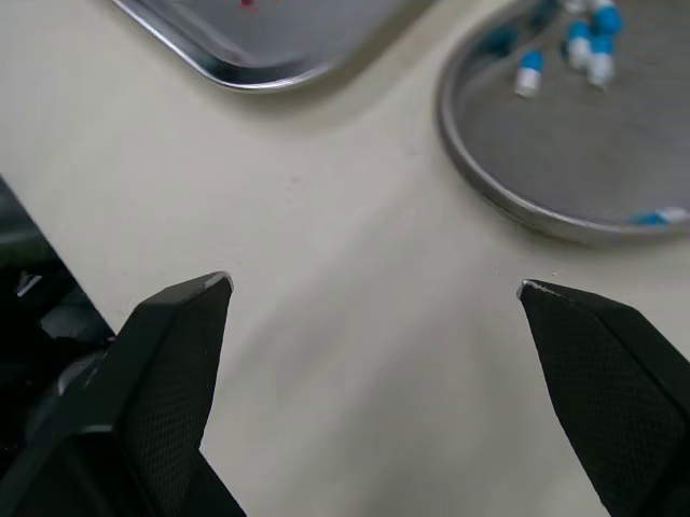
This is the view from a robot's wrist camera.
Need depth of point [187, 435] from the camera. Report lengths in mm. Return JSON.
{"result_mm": 70}
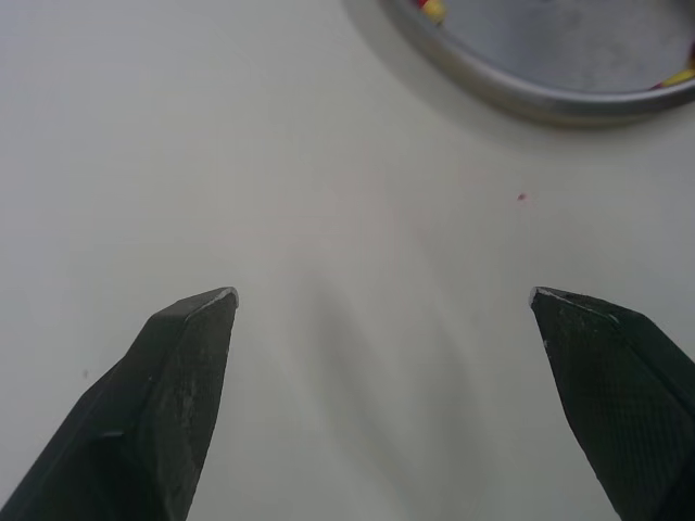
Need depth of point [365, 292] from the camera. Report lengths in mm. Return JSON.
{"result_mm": 156}
